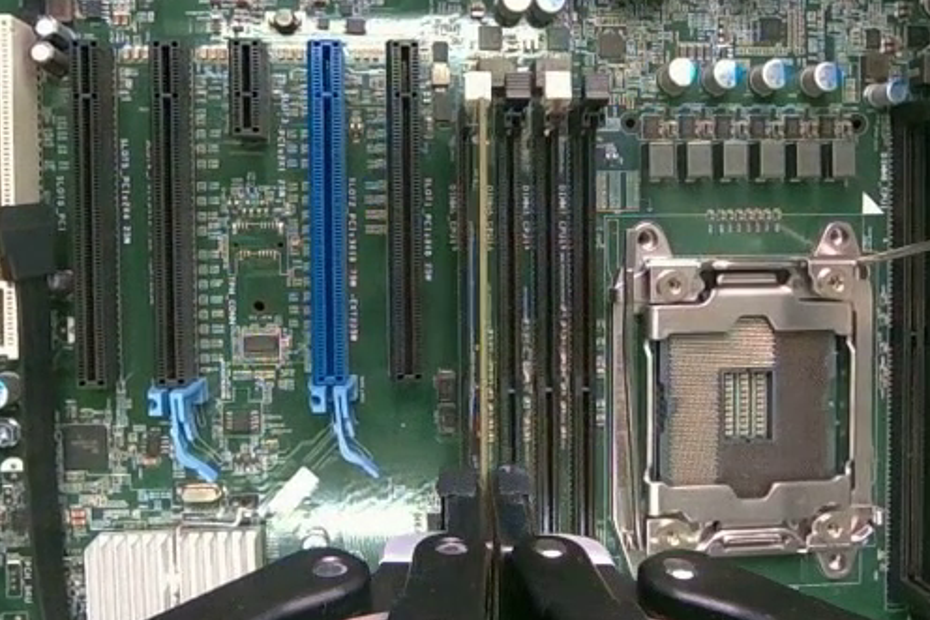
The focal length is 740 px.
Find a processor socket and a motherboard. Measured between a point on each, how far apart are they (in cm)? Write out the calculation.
Processor socket: pixel (741, 394), depth: about 20.6 cm
Motherboard: pixel (424, 190), depth: about 20.1 cm
Offset across the image: about 10.5 cm
Depth offset = 20.6 - 20.1 = 0.5 cm
Straight-line distance = sqrt(offset across the image^2 + depth offset^2) = sqrt(10.5^2 + 0.5^2) = 10.5 cm
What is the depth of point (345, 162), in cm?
20.0
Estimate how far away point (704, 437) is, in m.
0.205
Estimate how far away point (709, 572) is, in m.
0.102
